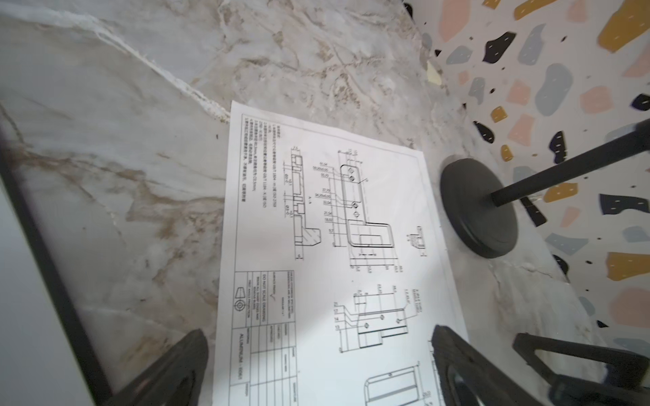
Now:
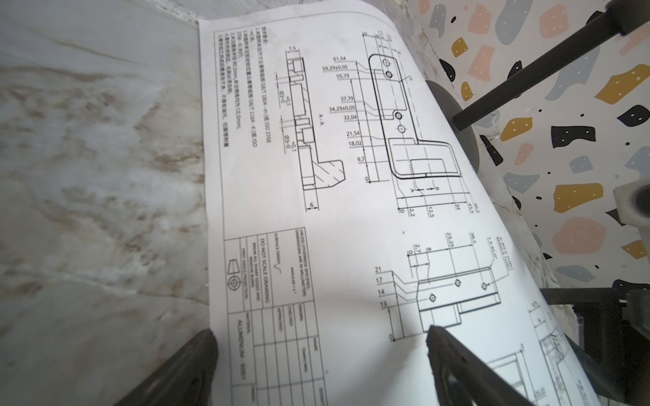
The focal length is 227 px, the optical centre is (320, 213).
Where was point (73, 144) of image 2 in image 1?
[221, 246]
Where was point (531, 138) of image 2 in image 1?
[576, 202]
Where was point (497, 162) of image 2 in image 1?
[538, 223]
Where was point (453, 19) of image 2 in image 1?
[492, 91]
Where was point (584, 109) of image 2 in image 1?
[635, 181]
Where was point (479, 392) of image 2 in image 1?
on the gripper
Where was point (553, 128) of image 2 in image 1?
[601, 196]
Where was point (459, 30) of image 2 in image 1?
[498, 100]
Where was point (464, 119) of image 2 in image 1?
[500, 198]
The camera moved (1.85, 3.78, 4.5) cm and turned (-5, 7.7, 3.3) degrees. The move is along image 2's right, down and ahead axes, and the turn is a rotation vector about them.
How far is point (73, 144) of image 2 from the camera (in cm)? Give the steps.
Same point in image 1: (221, 246)
Lens distortion: small
Without the rotation = (221, 246) rotated by (5, -7.7, -3.3) degrees = (185, 234)
Shift in x = 185 − 73 = 112 px
Pixels from centre = 185 − 320 = -135 px
Depth = (focal length × move right − pixels from centre × move ahead) ÷ shift = (227 × 1.85 − (-135) × 4.5) ÷ 112 = (419.95 − (-607.5)) ÷ 112 = 1027.45 ÷ 112 = 9.2 cm
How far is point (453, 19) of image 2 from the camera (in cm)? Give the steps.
Same point in image 1: (492, 91)
Lens distortion: small, but non-square pixels can throw off triangulation
Depth by eye ≈ 34.4 cm
